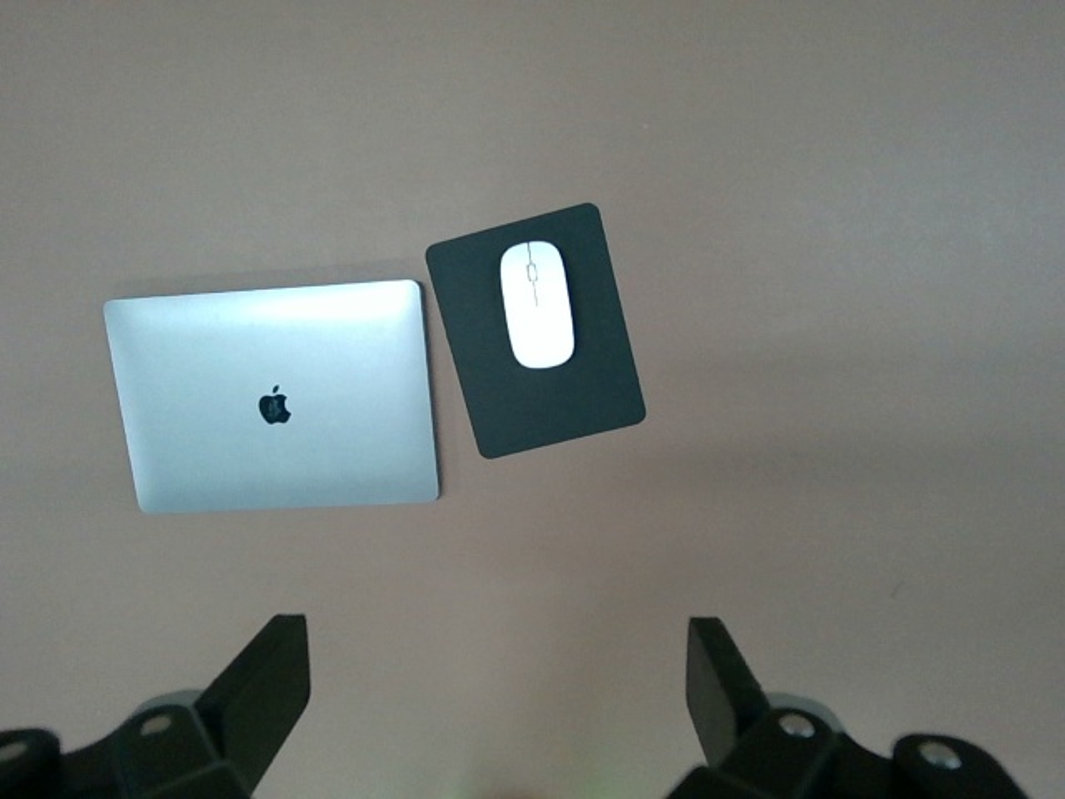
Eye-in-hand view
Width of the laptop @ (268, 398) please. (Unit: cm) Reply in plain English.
The laptop @ (268, 398) has a width of 20.9 centimeters.
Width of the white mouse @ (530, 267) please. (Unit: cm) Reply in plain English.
The white mouse @ (530, 267) has a width of 5.6 centimeters.
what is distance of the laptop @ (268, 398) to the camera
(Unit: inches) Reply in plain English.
The estimated depth of the laptop @ (268, 398) from the camera is 24.2 inches.
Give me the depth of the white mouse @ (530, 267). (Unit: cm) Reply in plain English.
From the lens, the white mouse @ (530, 267) is about 57.2 centimeters away.
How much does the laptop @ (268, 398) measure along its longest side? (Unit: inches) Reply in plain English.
The physical length of the laptop @ (268, 398) comes to roughly 11.9 inches.
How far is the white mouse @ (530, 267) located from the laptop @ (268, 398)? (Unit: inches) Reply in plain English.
As the crow flies, the white mouse @ (530, 267) to the laptop @ (268, 398) is 11.0 inches.
